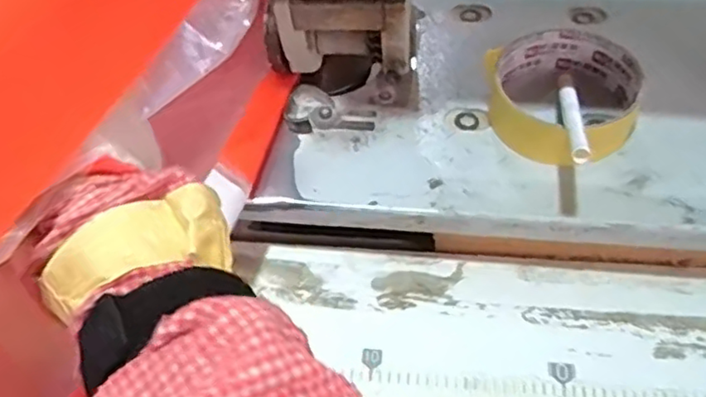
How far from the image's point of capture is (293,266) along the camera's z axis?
0.379m

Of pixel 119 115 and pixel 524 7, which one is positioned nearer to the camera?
pixel 119 115

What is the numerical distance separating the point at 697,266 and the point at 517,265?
103 millimetres

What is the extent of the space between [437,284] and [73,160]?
0.698 ft

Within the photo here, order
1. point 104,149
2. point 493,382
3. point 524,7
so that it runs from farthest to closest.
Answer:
point 524,7, point 493,382, point 104,149

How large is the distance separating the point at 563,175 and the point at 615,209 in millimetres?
32

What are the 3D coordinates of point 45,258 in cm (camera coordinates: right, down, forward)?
(-11.0, 2.2, 22.5)

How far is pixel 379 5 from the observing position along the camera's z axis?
0.325m

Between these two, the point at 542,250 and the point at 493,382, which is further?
the point at 542,250

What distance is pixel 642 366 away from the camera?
333 millimetres

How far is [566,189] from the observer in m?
0.336

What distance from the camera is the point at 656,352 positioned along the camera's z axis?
1.103 ft

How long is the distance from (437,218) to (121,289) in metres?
0.180

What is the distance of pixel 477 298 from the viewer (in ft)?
1.183

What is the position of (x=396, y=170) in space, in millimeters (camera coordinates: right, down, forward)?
(24, -16, 353)

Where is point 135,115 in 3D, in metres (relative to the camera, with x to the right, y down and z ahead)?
(-0.093, -0.035, 0.268)

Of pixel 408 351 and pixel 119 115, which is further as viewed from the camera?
pixel 408 351

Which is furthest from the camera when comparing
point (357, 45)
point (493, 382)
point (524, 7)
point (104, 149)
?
point (524, 7)

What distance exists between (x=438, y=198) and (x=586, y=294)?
104 millimetres

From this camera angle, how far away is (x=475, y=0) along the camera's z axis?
1.449 ft

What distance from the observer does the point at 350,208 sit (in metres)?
0.343

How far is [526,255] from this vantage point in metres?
0.376

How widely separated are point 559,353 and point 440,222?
3.75 inches
